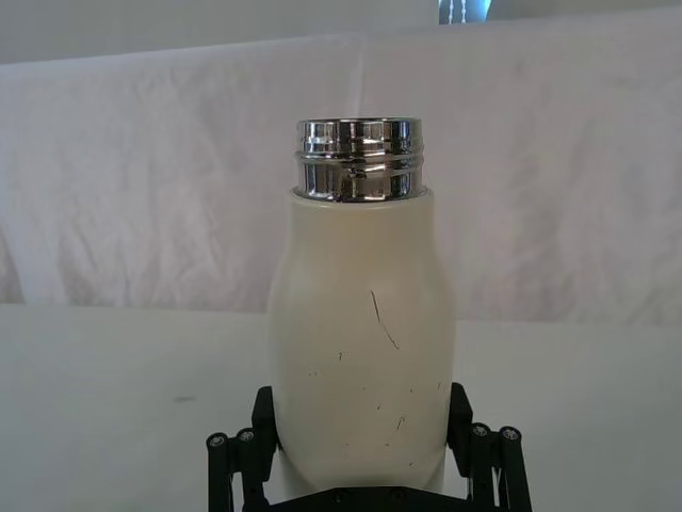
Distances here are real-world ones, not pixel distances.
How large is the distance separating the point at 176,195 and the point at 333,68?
0.838 ft

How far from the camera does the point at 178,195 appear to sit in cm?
54.3

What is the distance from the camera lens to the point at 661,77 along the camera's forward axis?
41.4 cm

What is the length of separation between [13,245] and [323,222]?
0.688m

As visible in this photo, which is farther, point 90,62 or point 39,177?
point 39,177

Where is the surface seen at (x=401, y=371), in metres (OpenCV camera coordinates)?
(0.018, 0.035, 0.134)

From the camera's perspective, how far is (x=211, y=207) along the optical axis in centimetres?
54.1

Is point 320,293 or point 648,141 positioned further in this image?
point 648,141

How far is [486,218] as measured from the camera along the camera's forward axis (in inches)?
19.24

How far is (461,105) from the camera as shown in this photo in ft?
1.480

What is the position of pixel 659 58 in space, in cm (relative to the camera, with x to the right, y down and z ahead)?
(30.9, -20.1, 40.9)

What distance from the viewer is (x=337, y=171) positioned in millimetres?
122

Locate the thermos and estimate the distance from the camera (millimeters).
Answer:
[362, 319], 127 millimeters

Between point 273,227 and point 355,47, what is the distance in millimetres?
230

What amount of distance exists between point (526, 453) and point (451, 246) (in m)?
0.267

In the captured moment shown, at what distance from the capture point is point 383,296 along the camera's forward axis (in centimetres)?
12.7

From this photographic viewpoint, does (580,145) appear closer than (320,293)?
No

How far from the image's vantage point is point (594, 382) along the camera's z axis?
1.160 feet
